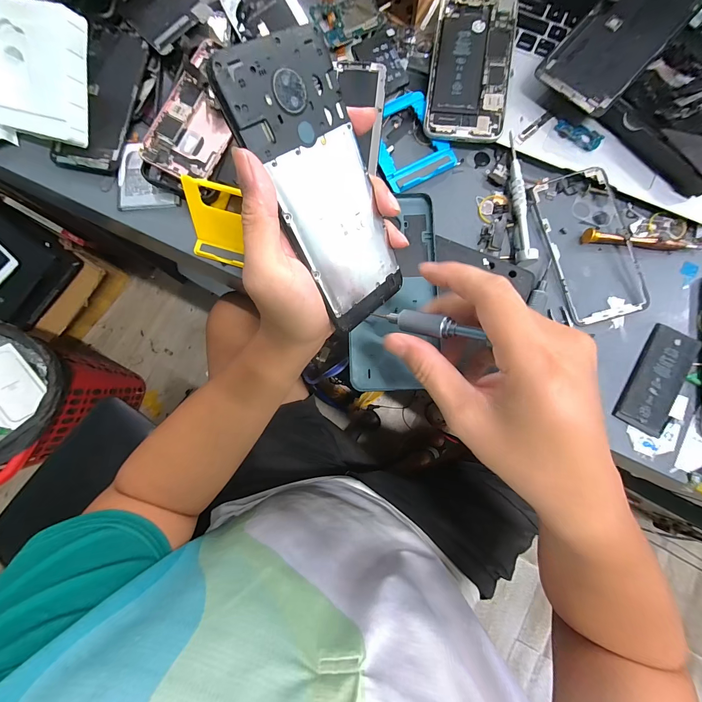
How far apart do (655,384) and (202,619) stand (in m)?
0.393

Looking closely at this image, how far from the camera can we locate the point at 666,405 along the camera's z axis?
269 mm

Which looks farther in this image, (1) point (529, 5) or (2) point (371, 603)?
(1) point (529, 5)

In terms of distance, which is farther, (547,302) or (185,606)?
(547,302)

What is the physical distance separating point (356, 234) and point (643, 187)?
0.286 m

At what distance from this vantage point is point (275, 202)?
17.9 centimetres

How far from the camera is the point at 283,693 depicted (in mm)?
178

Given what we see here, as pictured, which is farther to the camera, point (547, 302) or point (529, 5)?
point (529, 5)

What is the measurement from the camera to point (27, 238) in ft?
2.717

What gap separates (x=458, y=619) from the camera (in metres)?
0.265

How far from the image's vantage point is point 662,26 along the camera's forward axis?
0.281m

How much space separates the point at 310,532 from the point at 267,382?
0.583ft

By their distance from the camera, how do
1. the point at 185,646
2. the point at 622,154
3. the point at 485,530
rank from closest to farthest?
the point at 185,646
the point at 622,154
the point at 485,530

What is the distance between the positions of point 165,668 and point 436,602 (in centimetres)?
21.9

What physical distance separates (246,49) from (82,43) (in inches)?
9.94

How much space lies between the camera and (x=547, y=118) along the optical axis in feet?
0.981

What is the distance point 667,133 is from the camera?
27.2cm

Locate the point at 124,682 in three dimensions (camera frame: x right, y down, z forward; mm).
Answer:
(-115, 169, 159)

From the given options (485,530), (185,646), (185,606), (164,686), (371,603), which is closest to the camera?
(164,686)

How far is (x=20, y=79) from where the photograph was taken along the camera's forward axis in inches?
11.53

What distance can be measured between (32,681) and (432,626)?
0.250 m

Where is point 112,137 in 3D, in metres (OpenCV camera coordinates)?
(-0.237, -0.212, 0.311)

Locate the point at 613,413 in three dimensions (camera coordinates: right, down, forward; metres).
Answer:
(0.230, 0.055, 0.273)
